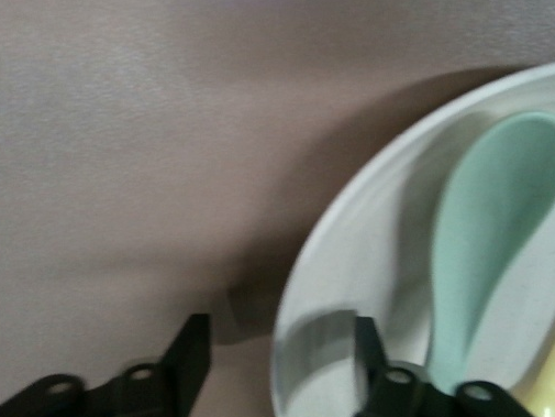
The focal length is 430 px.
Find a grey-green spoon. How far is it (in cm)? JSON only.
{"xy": [506, 184], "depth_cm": 13.2}
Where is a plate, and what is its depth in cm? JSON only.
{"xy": [362, 264], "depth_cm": 15.0}
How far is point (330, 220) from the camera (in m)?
0.13
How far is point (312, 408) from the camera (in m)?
0.16
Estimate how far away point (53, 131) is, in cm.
13.6
